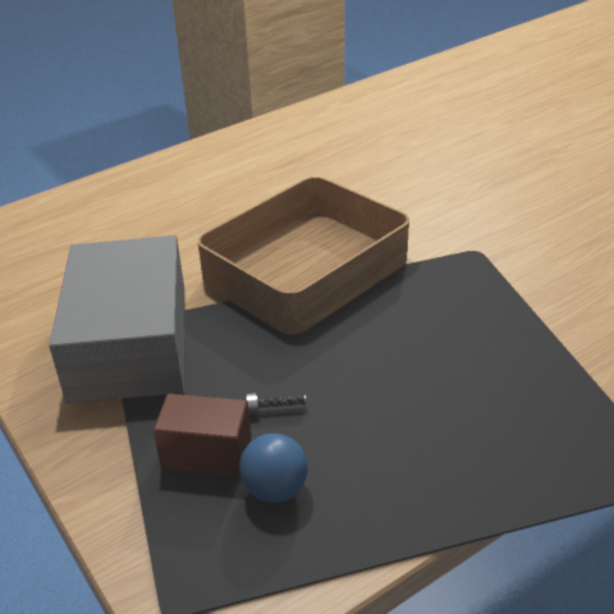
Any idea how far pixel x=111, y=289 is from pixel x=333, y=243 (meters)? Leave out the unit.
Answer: 0.22
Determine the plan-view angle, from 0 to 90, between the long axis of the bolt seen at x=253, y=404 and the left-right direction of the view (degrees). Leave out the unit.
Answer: 6
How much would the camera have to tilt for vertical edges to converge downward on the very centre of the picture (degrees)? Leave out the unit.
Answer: 52
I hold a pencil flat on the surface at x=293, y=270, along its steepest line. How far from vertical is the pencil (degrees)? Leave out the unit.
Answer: 90
